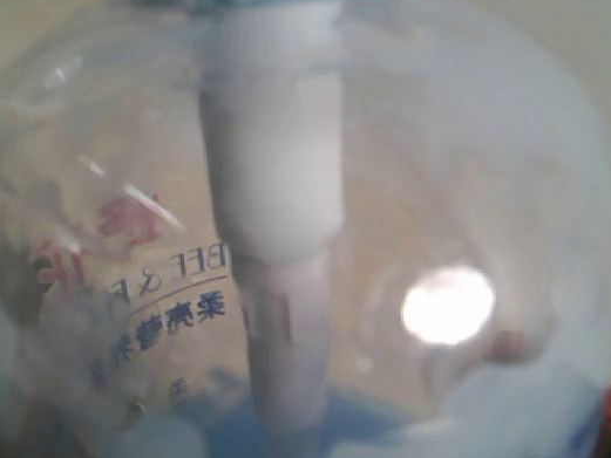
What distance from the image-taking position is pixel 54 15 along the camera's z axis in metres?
0.435

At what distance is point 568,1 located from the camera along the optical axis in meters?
0.310

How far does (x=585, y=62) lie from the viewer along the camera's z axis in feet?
1.034

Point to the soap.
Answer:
(298, 435)

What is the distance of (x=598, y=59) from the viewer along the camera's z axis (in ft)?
1.018

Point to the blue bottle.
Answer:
(282, 250)

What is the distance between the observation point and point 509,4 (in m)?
0.330

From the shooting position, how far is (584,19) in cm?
30.9

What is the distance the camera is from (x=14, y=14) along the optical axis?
413 millimetres

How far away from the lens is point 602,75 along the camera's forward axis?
31.2cm
